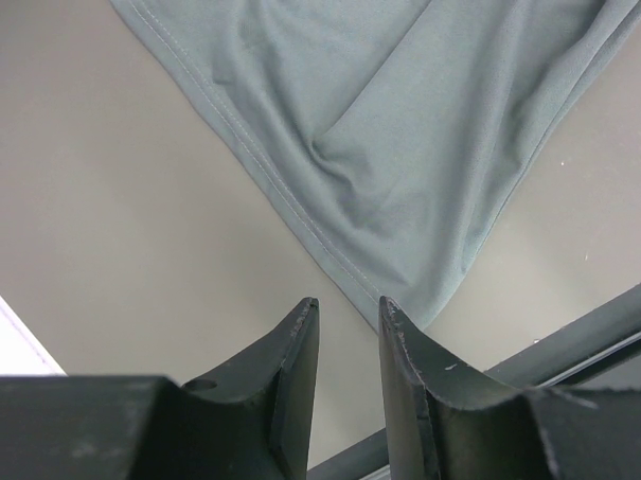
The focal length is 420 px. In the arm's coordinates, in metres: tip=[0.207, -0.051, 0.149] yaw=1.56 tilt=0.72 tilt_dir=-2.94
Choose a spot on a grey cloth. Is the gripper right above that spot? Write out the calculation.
Grey cloth: at (389, 122)
Spot straight below the gripper: (386, 248)
Offset right in the picture: about 0.002 m
Offset up in the picture: about 0.082 m
Picture right, in the arm's axes = (cos(yaw), sin(yaw)) = (cos(1.56), sin(1.56)) = (0.011, 1.000)
Picture up, in the arm's axes = (-sin(yaw), cos(yaw)) = (-1.000, 0.011)
Move = offset right * picture right + offset up * picture up = 0.002 * (0.011, 1.000) + 0.082 * (-1.000, 0.011) = (-0.082, 0.003) m
Target = tip + move = (0.207, -0.051) + (-0.082, 0.003) = (0.125, -0.048) m
Length of the move = sqrt((-0.082)^2 + 0.003^2) = 0.082 m
Lined up (within 0.02 m)? 0.082 >= 0.02, so no
